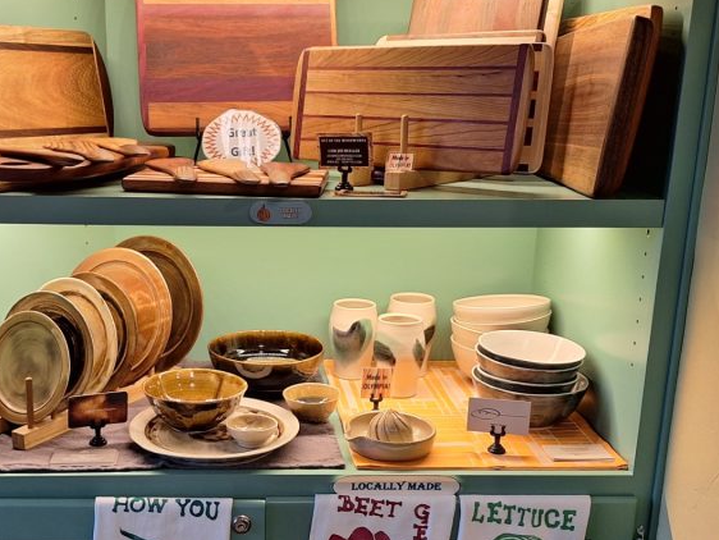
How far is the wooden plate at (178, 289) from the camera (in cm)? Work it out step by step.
Edge pixels: (140, 235), (179, 363)
Real span ≈ 29.5 cm
Span in the image = √((179 - 140)² + (363 - 235)²) = 134 px
Focal length ≈ 840 px
Distance = focal length · real span / span in the image = 840 · 29.5 / 134 = 184.9 cm
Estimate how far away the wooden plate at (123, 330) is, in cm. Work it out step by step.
Edge pixels: (92, 271), (125, 386)
Real span ≈ 23.8 cm
Span in the image = √((125 - 92)² + (386 - 271)²) = 120 px
Distance = focal length · real span / span in the image = 840 · 23.8 / 120 = 166.6 cm
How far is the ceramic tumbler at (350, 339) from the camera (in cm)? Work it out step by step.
Edge pixels: (357, 298), (344, 379)
Real span ≈ 17.8 cm
Span in the image = √((357 - 344)² + (379 - 298)²) = 82 px
Distance = focal length · real span / span in the image = 840 · 17.8 / 82 = 182.3 cm
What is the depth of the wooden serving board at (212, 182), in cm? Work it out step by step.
Edge pixels: (121, 182), (327, 184)
Real span ≈ 34.6 cm
Span in the image = √((327 - 121)² + (184 - 182)²) = 206 px
Distance = focal length · real span / span in the image = 840 · 34.6 / 206 = 141.1 cm
